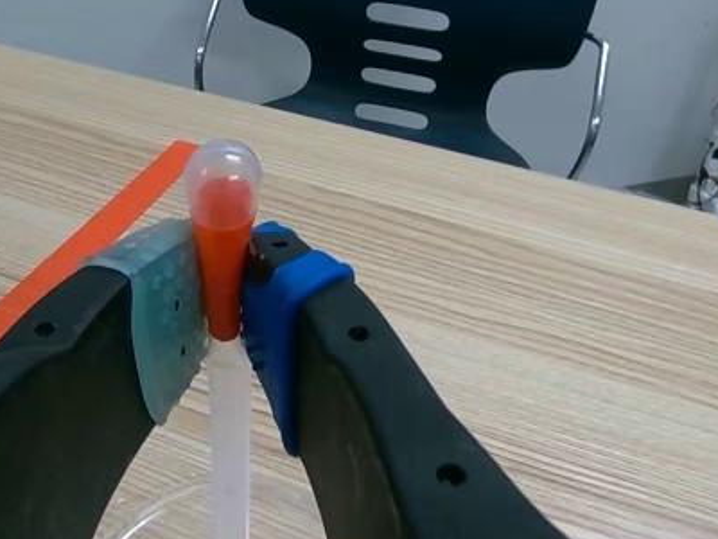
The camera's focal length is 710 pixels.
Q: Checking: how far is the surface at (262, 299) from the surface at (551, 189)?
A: Looks like 317 mm.
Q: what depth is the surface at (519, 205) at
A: Close to 382 mm.
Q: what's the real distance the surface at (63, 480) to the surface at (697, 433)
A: Roughly 254 mm.
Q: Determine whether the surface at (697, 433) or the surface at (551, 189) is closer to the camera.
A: The surface at (697, 433), it seems.
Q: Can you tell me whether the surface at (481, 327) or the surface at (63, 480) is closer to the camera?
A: It looks like the surface at (63, 480) is nearer.
